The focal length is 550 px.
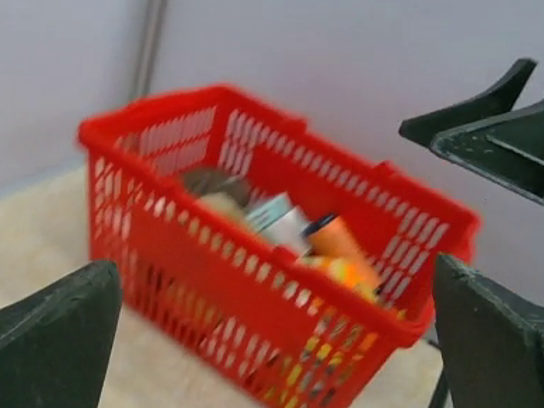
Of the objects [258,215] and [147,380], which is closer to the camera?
[147,380]

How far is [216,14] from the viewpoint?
0.93 meters

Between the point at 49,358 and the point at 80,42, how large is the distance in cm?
86.1

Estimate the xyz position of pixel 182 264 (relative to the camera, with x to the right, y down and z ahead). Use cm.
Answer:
(-10.3, 7.0, 63.5)

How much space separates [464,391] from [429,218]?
0.67 meters

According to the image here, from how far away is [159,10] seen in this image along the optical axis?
96.2 cm

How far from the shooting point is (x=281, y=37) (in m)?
0.88

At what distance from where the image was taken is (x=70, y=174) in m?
0.97

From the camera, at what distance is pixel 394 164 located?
87.0cm

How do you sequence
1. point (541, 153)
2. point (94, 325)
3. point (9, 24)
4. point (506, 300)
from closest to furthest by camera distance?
1. point (506, 300)
2. point (94, 325)
3. point (541, 153)
4. point (9, 24)

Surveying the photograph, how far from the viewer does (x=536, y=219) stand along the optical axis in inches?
31.28

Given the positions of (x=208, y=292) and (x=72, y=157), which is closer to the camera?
(x=208, y=292)

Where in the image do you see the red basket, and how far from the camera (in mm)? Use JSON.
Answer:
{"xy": [234, 268], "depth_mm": 590}

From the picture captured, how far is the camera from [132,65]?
1.01 meters

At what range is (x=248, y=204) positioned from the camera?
85.3 centimetres

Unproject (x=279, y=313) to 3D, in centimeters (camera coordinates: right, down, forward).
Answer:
(0.8, 11.6, 58.4)

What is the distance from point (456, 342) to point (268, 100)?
0.84m

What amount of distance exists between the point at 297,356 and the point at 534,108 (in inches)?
14.44
